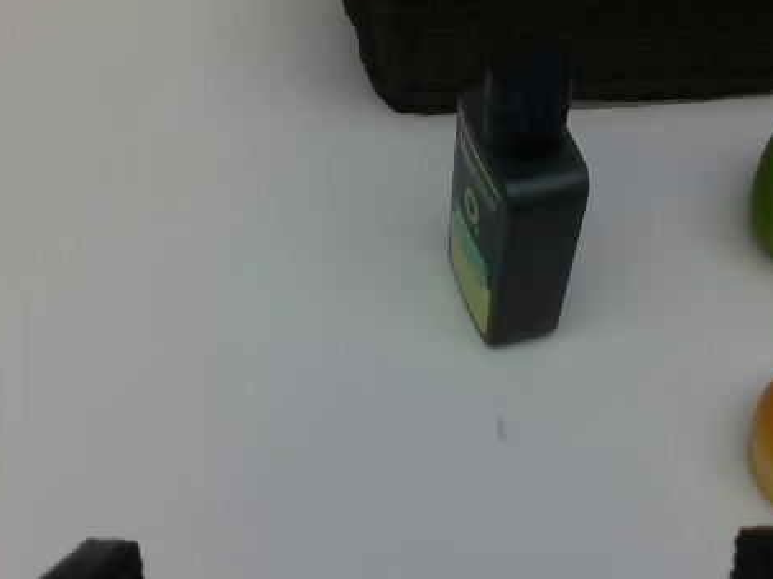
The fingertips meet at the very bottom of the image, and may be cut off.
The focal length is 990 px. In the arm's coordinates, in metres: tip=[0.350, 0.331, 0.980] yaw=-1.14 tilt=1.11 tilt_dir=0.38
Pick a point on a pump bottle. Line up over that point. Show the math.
Pump bottle: pixel (520, 216)
Where the gripper would land: below the image
Error right in the image ~ 0.051 m
Error up in the image ~ 0.202 m
Image right, in the arm's axes = (cos(yaw), sin(yaw)) = (cos(-1.14), sin(-1.14)) = (0.418, -0.909)
Image up, in the arm's axes = (-sin(yaw), cos(yaw)) = (0.909, 0.418)
Move = error right * image right + error up * image up = 0.051 * (0.418, -0.909) + 0.202 * (0.909, 0.418) = (0.205, 0.038) m
Goal = tip + move = (0.350, 0.331) + (0.205, 0.038) = (0.555, 0.369) m
Length of the move = sqrt(0.205**2 + 0.038**2) = 0.208 m
Lined up to begin with (within 0.02 m)? 0.208 >= 0.02, so no
